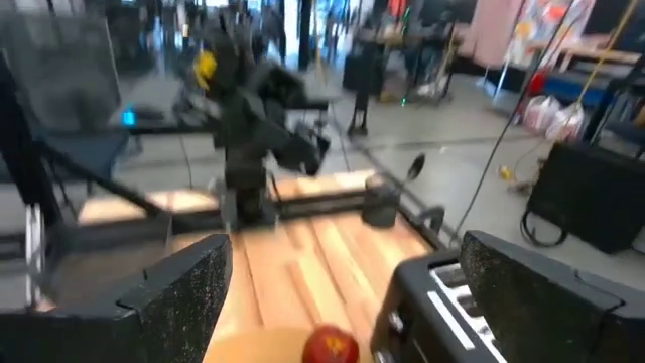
**What distance is the spot at pixel (383,245) from the camera at? Use metres.**
0.72

**What distance is the spot at pixel (66,244) from the camera at? Use metres.**
0.58

**What distance is the spot at pixel (409,89) from the camera at? Use metres.**
5.11

**What distance is the spot at pixel (135,114) from the camera at? Use metres.**
1.08

**What distance is the spot at pixel (23,28) from the camera at? Use metres.**
1.66

**What distance is the spot at pixel (597,176) from the camera at? Use metres.**
2.11

